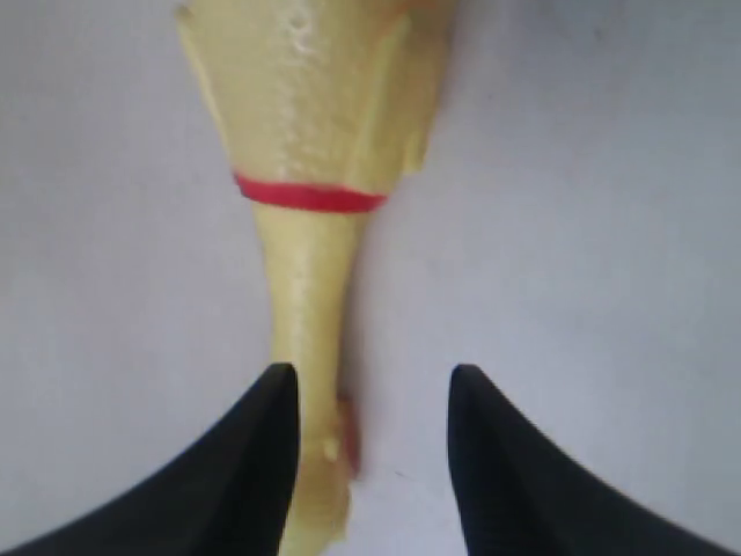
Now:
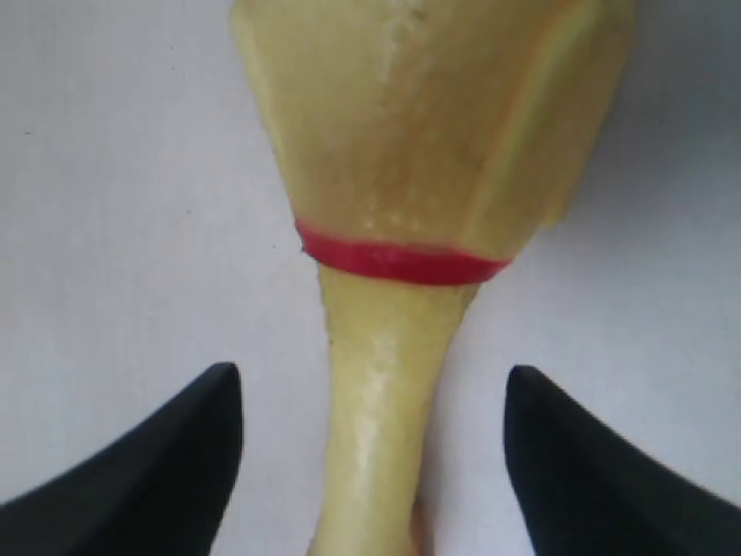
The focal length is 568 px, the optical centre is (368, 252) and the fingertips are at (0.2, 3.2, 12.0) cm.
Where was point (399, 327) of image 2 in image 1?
[309, 246]
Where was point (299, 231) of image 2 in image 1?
[234, 177]
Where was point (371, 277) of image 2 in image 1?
[286, 209]
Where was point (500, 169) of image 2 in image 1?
[366, 132]
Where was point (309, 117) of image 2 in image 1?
[236, 96]
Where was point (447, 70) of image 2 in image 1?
[323, 65]
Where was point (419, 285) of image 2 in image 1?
[321, 214]
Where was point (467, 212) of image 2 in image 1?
[347, 162]
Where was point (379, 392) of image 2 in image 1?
[299, 293]
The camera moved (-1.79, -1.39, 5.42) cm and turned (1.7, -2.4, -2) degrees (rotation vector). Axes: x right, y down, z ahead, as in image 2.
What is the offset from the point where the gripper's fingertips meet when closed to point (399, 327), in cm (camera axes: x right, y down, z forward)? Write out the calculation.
In image 1: (309, 246)
Lens distortion: small
Without the rotation = (309, 246) rotated by (-1.7, 2.4, 2) degrees = (333, 261)
Parallax in x = 333 − 399 = -66 px
Pixels from centre = 333 − 368 = -35 px
Depth = (focal length × move right − pixels from centre × move ahead) ÷ parallax = (568 × (-1.79) − (-35) × 5.42) ÷ (-66) = (-1016.72 − (-189.7)) ÷ (-66) = -827.02 ÷ (-66) = 12.5 cm
Right of the camera = (x − centre x) × depth ÷ focal length = (399 − 368) × 12.5 ÷ 568 = 0.7 cm
Down from the camera = (y − centre y) × depth ÷ focal length = (327 − 252) × 12.5 ÷ 568 = 1.7 cm
From the fingertips = (right, down, depth) − fingertips = (0.7, 1.7, 12.5) − (0.2, 3.2, 12.0) = (0.5, -1.5, 0.5) cm
Between the fingers? maybe
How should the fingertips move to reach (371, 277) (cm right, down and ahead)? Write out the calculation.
In image 1: (286, 209)
Lens distortion: small
Without the rotation = (286, 209) rotated by (-1.7, 2.4, 2) degrees = (312, 224)
Parallax in x = 312 − 371 = -59 px
Pixels from centre = 312 − 368 = -56 px
Depth = (focal length × move right − pixels from centre × move ahead) ÷ parallax = (568 × (-1.79) − (-56) × 5.42) ÷ (-59) = (-1016.72 − (-303.52)) ÷ (-59) = -713.2 ÷ (-59) = 12.1 cm
Right of the camera = (x − centre x) × depth ÷ focal length = (371 − 368) × 12.1 ÷ 568 = 0.1 cm
Down from the camera = (y − centre y) × depth ÷ focal length = (277 − 252) × 12.1 ÷ 568 = 0.5 cm
From the fingertips = (right, down, depth) − fingertips = (0.1, 0.5, 12.1) − (0.2, 3.2, 12.0) = (-0.1, -2.7, 0.1) cm
Between the fingers? no
